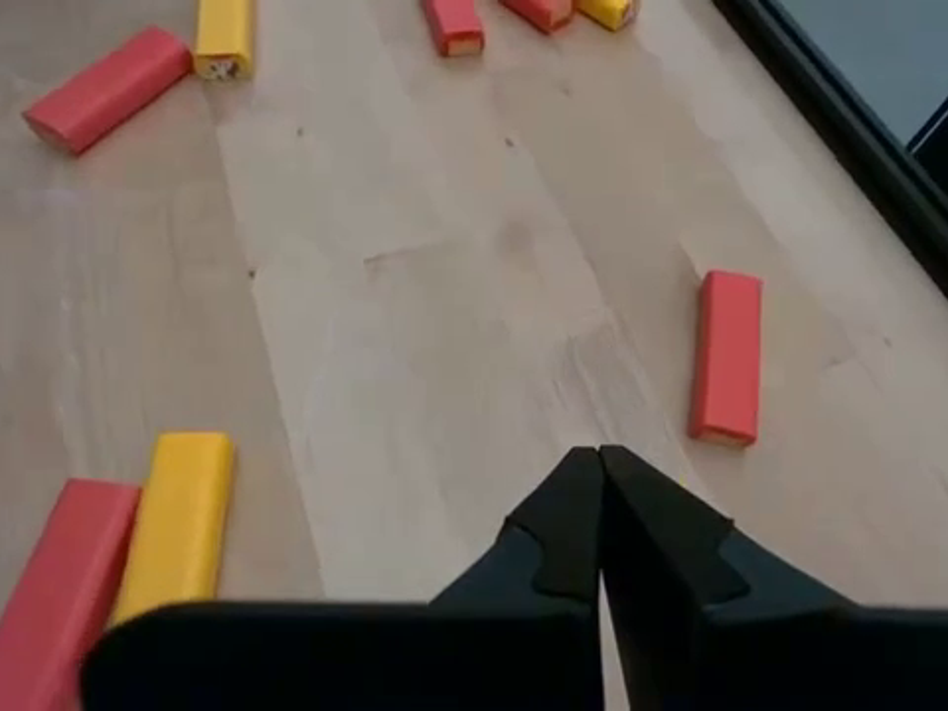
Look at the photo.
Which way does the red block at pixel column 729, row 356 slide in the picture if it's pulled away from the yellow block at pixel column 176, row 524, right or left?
right
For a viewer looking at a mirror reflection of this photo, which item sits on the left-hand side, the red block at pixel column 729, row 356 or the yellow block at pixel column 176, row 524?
the red block
